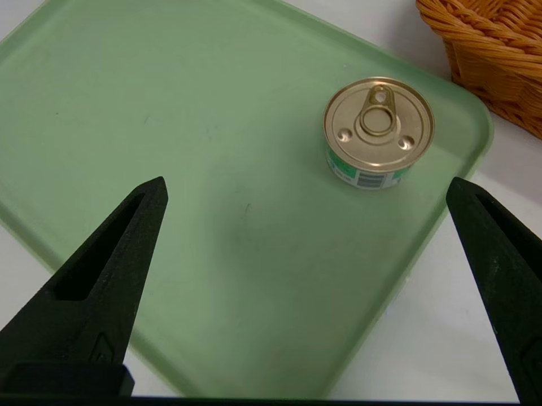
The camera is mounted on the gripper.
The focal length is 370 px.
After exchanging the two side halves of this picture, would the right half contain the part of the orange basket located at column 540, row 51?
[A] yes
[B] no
B
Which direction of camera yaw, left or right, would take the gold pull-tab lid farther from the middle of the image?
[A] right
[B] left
B
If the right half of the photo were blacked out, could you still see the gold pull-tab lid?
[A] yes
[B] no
B
